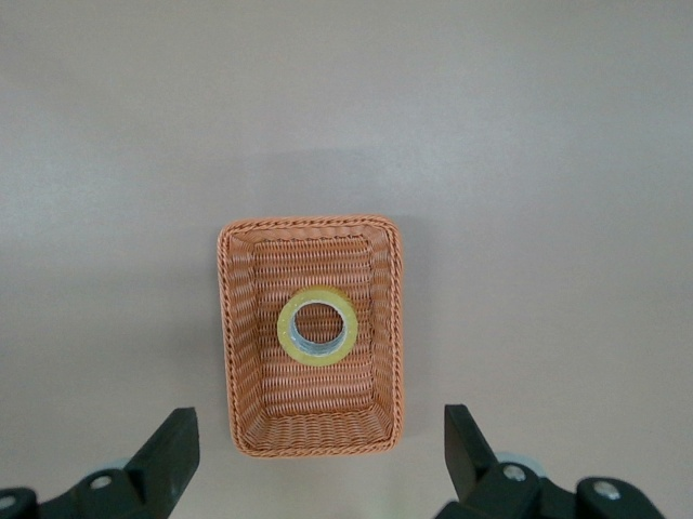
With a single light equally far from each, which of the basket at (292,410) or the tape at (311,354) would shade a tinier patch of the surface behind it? The tape.
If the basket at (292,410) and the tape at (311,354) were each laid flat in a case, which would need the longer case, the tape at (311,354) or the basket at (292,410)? The basket.
